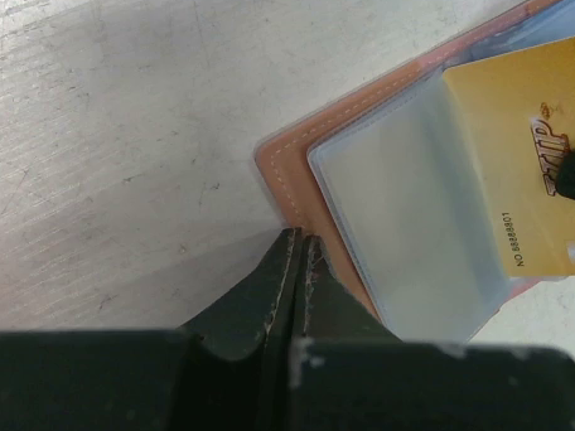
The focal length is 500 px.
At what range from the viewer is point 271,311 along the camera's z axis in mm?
88

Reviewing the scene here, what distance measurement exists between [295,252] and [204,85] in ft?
0.17

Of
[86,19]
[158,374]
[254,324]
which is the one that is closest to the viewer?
[158,374]

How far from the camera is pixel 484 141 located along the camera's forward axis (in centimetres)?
15.7

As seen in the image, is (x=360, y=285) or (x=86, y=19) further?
(x=360, y=285)

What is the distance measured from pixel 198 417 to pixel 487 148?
0.461ft

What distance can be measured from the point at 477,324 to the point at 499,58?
0.10 meters

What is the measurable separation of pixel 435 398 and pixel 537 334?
0.20 metres

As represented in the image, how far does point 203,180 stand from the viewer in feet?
0.46

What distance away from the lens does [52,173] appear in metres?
0.13

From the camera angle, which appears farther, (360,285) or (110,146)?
(360,285)

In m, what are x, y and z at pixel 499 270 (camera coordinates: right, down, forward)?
(0.080, 0.021, 0.183)

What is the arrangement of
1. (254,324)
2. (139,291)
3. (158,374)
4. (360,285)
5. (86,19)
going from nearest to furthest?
(158,374) < (254,324) < (86,19) < (139,291) < (360,285)

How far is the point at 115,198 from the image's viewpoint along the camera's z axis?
0.437 ft

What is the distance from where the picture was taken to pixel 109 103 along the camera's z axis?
12.6 centimetres

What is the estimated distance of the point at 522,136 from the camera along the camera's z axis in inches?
5.82

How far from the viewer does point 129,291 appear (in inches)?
5.59

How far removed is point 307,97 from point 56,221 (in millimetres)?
75

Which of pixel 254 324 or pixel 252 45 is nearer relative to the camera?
pixel 254 324

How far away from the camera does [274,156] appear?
144 mm

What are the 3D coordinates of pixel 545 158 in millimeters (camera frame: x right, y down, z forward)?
(80, -18, 148)

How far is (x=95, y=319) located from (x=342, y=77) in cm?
9.8

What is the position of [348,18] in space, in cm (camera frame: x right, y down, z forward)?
(1.8, -5.7, 13.9)
